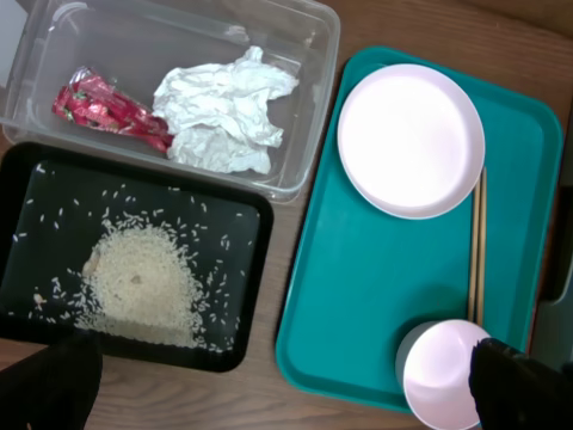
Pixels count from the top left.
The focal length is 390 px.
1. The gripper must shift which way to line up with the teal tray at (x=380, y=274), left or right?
right
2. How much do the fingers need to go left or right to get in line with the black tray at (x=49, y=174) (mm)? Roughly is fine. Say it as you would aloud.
left two hundred fifty-three millimetres
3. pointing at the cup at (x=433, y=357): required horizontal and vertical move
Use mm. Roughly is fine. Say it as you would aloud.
right one hundred seventy-three millimetres / down two hundred seventy-eight millimetres
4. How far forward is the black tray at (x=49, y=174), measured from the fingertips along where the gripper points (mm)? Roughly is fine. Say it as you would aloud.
three hundred fifteen millimetres
